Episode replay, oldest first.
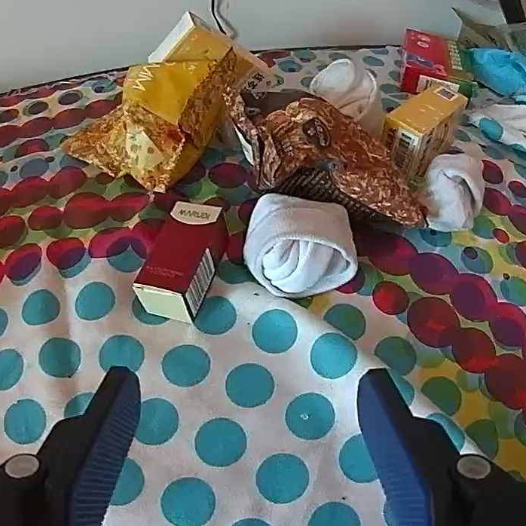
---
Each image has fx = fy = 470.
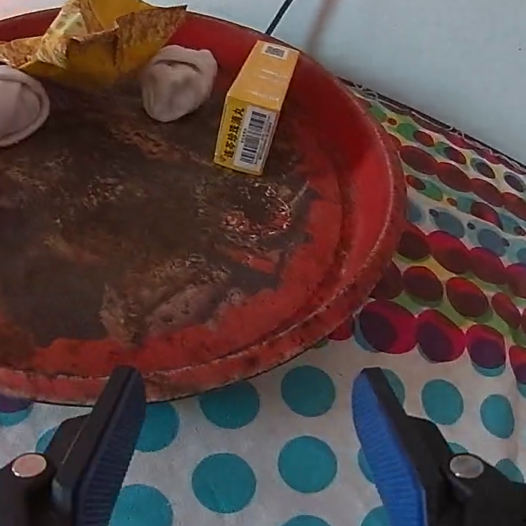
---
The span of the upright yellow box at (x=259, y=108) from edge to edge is 3 centimetres.
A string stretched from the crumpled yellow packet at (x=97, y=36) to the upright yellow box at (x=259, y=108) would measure 10 centimetres.
